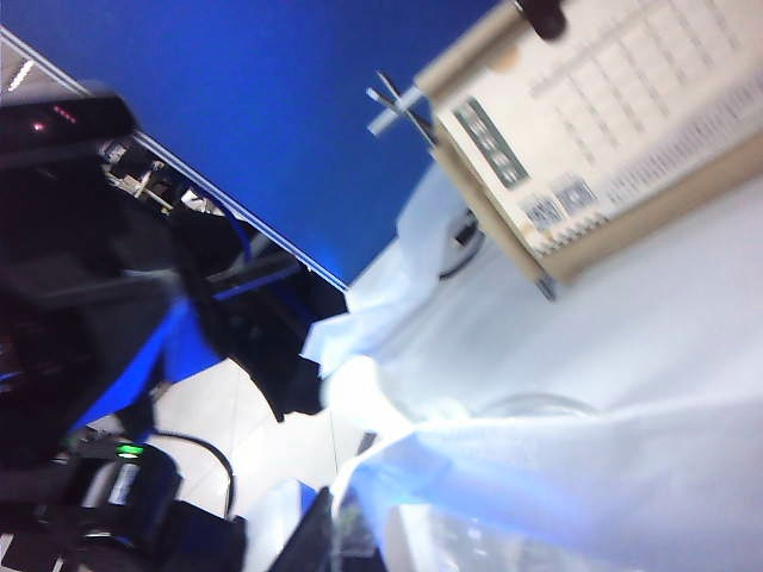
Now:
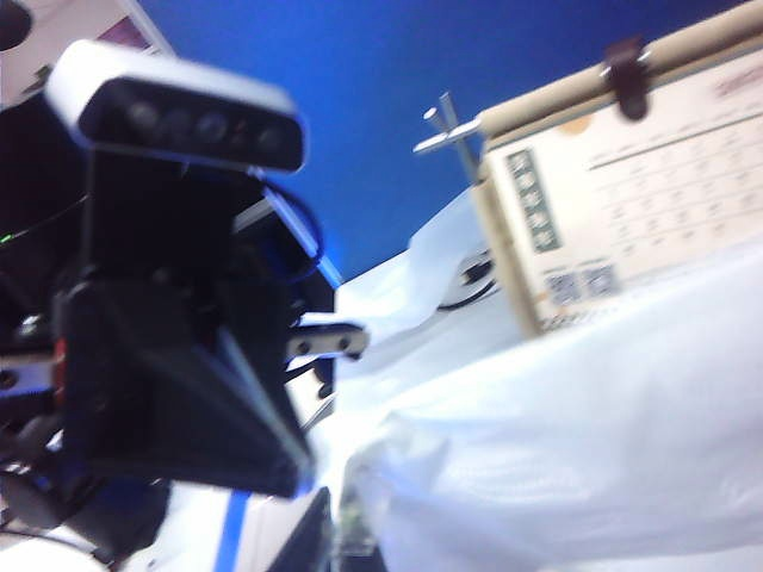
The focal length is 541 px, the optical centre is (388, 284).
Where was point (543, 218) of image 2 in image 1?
[504, 157]
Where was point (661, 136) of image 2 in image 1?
[585, 43]
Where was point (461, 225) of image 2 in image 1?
[438, 193]
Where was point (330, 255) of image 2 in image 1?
[328, 263]
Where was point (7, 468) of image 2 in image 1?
[88, 535]
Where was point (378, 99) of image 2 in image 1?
[325, 102]
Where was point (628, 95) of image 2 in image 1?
[542, 16]
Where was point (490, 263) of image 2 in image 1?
[476, 220]
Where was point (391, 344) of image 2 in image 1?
[407, 326]
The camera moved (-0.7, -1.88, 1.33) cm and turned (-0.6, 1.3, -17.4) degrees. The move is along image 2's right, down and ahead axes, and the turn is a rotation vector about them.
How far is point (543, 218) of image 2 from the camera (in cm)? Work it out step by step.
Match in image 1: (504, 157)
Lens distortion: small
Without the rotation = (504, 157) rotated by (0.6, -1.3, 17.4) degrees = (525, 190)
Shift in y = 190 - 218 = -28 px
Pixels from centre = 190 - 284 = -94 px
Depth = (focal length * move down - pixels from centre * move ahead) / shift = (541 * (-1.88) - (-94) * 1.33) / (-28) = (-1017.08 - (-125.02)) / (-28) = -892.06 / (-28) = 31.9 cm
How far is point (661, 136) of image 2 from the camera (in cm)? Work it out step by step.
Match in image 1: (585, 43)
Lens distortion: small
Without the rotation = (585, 43) rotated by (0.6, -1.3, 17.4) degrees = (635, 106)
Shift in y = 106 - 136 = -30 px
Pixels from centre = 106 - 284 = -178 px
Depth = (focal length * move down - pixels from centre * move ahead) / shift = (541 * (-1.88) - (-178) * 1.33) / (-30) = (-1017.08 - (-236.74)) / (-30) = -780.34 / (-30) = 26.0 cm
